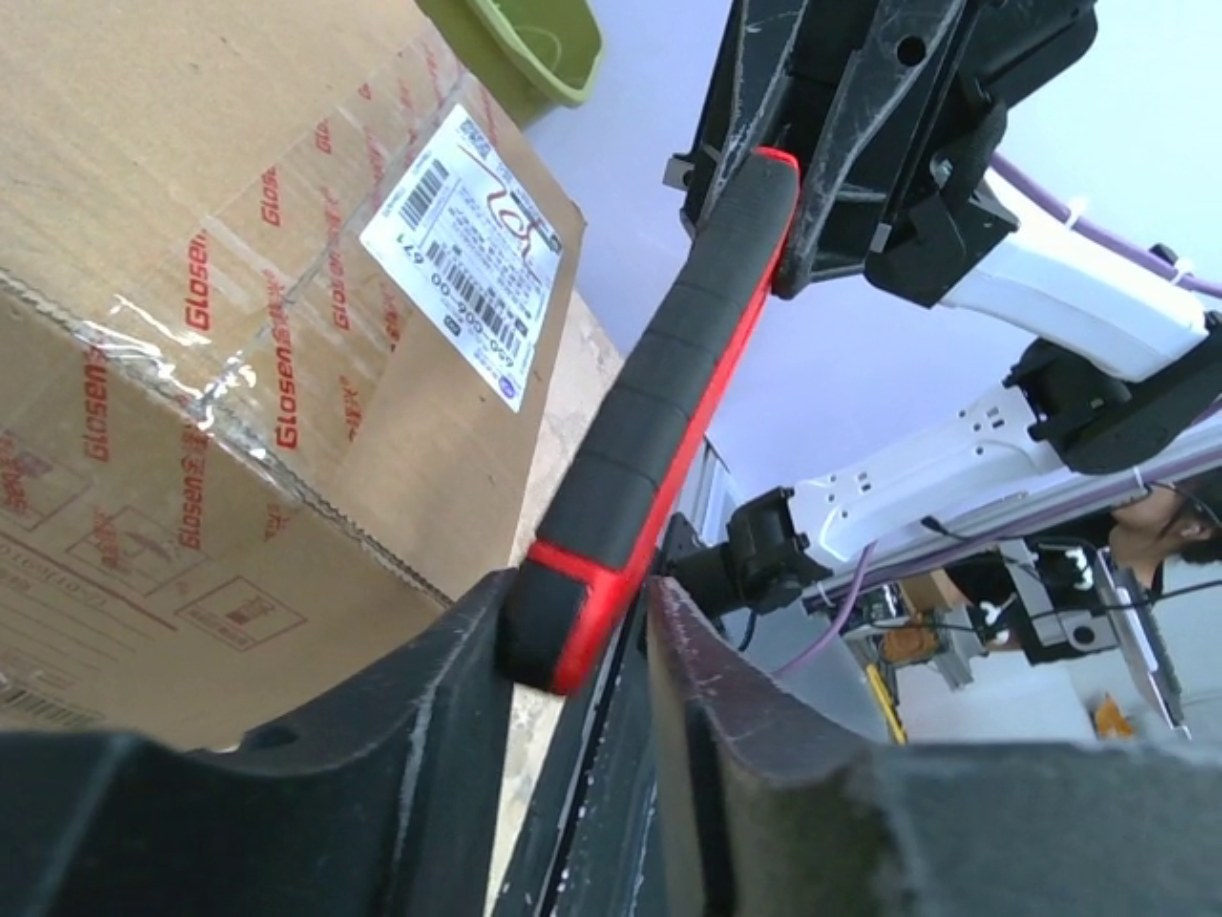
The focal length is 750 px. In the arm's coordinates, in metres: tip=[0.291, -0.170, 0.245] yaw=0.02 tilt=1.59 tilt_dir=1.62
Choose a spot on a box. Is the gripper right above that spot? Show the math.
Box: pixel (260, 459)
Where the gripper would land: (424, 661)
Gap right in the image ≈ -0.052 m
Gap up in the image ≈ 0.024 m
Image right, in the arm's axes = (cos(yaw), sin(yaw)) = (cos(0.02), sin(0.02)) = (1.000, 0.020)
Image up, in the arm's axes = (-sin(yaw), cos(yaw)) = (-0.020, 1.000)
Move = gap right × image right + gap up × image up = -0.052 × (1.000, 0.020) + 0.024 × (-0.020, 1.000) = (-0.052, 0.023) m
New position = tip + move = (0.291, -0.170) + (-0.052, 0.023) = (0.239, -0.147) m
Length of the move = √((-0.052)² + 0.023²) = 0.057 m
Lined up (within 0.02 m)? 0.057 ≥ 0.02, so no
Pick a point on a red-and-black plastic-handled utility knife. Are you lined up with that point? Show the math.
Red-and-black plastic-handled utility knife: pixel (587, 558)
Where the gripper would land: (424, 661)
Gap right in the image ≈ -0.021 m, ignoring height (the point only appears right of the landing spot because of the viewpoint)
Gap up in the image ≈ -0.016 m, ignoring height (the point only appears above the landing spot because of the viewpoint)
Image right, in the arm's axes = (cos(yaw), sin(yaw)) = (cos(0.02), sin(0.02)) = (1.000, 0.020)
Image up, in the arm's axes = (-sin(yaw), cos(yaw)) = (-0.020, 1.000)
Move = gap right × image right + gap up × image up = -0.021 × (1.000, 0.020) + (-0.016) × (-0.020, 1.000) = (-0.021, -0.016) m
New position = tip + move = (0.291, -0.170) + (-0.021, -0.016) = (0.270, -0.186) m
Length of the move = √((-0.021)² + (-0.016)²) = 0.026 m
Lined up (within 0.02 m)? 0.026 ≥ 0.02, so no
